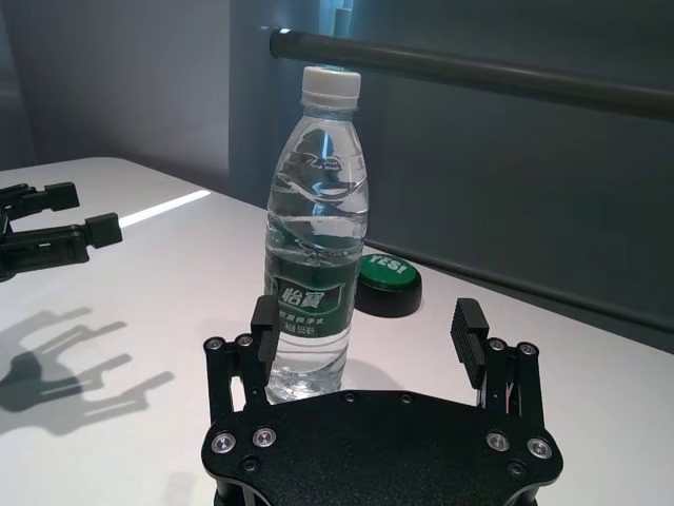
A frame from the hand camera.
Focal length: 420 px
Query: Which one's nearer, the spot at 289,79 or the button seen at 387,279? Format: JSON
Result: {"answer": "button seen at 387,279"}
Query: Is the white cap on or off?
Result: It is on.
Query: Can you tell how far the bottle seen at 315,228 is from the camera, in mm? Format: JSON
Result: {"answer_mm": 235}
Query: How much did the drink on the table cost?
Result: Can't tell from the photo.
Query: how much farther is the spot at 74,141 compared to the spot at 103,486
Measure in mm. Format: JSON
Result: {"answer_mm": 592}
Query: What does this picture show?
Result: A black robotic gripper faces a clear plastic water bottle and a green-topped button on a white table, with part of another black gripper at the left.
